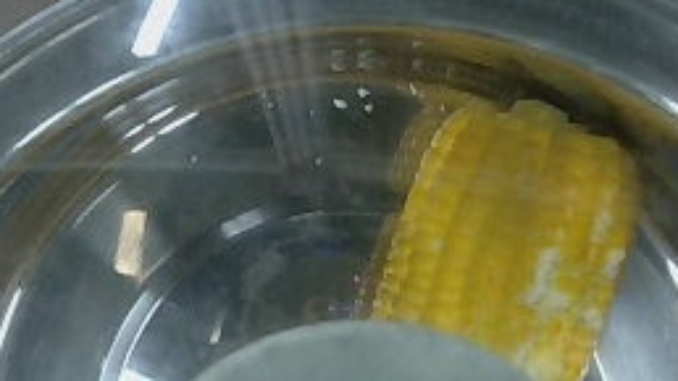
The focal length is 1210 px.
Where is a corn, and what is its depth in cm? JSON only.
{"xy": [519, 219], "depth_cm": 26.7}
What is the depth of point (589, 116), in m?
0.256
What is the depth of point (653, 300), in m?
0.283
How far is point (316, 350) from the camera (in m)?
0.159
